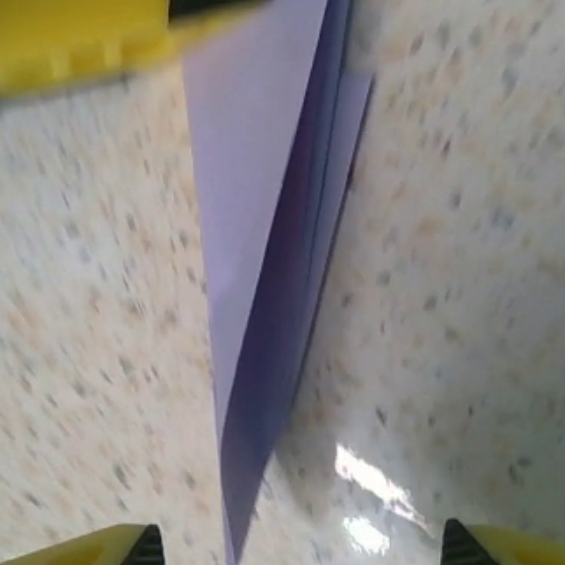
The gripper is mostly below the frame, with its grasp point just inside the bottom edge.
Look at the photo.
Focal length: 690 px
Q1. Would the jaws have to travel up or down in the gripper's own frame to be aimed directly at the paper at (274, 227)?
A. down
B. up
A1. B

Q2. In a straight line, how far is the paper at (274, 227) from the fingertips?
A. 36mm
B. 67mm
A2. B

